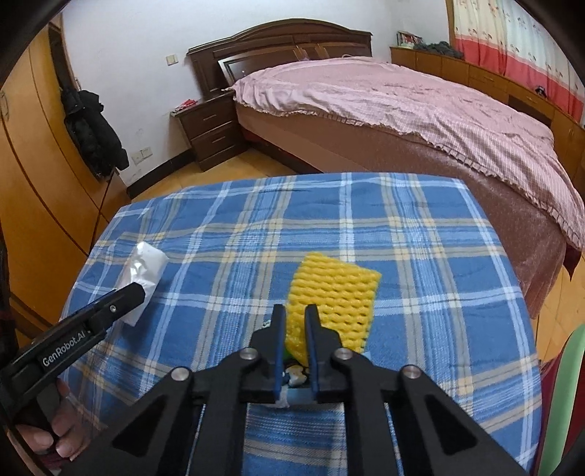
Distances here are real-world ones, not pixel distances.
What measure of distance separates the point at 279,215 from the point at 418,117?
64.2 centimetres

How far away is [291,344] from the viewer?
0.387 ft

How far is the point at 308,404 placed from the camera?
0.12 metres

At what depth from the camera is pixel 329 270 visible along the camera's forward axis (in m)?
0.14

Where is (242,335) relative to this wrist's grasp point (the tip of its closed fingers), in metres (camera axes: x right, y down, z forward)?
(-0.038, 0.022, 0.023)

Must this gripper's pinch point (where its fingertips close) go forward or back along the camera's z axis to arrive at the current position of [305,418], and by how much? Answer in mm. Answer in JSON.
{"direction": "back", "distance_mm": 19}

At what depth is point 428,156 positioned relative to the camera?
0.51 metres

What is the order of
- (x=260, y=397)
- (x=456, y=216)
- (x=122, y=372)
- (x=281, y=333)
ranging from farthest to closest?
(x=456, y=216), (x=122, y=372), (x=281, y=333), (x=260, y=397)

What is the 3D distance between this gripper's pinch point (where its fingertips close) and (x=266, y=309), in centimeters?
4.0

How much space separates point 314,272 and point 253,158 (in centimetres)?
153.9

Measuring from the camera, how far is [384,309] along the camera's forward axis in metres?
0.15

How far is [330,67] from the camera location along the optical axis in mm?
1289

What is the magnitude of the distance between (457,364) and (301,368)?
108 mm

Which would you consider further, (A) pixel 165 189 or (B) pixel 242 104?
(A) pixel 165 189

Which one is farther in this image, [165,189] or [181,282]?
[165,189]

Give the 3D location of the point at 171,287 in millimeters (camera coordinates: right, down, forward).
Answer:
(-116, 31, 190)

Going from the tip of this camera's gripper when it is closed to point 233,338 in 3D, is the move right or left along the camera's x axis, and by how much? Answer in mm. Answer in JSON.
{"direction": "left", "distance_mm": 45}

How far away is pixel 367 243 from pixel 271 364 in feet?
0.46

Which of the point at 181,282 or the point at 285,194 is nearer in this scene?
the point at 181,282

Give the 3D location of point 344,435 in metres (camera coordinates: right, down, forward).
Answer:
(0.031, 0.108, 0.099)

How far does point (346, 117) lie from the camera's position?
681 millimetres

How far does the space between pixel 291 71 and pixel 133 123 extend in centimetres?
127.4

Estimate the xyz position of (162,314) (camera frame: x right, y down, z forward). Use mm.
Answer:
(-117, 54, 173)

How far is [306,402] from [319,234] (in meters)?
0.14

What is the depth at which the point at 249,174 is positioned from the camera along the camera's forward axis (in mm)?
1360

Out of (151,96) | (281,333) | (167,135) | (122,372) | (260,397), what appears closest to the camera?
(260,397)

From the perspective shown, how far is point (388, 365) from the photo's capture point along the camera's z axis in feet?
0.40
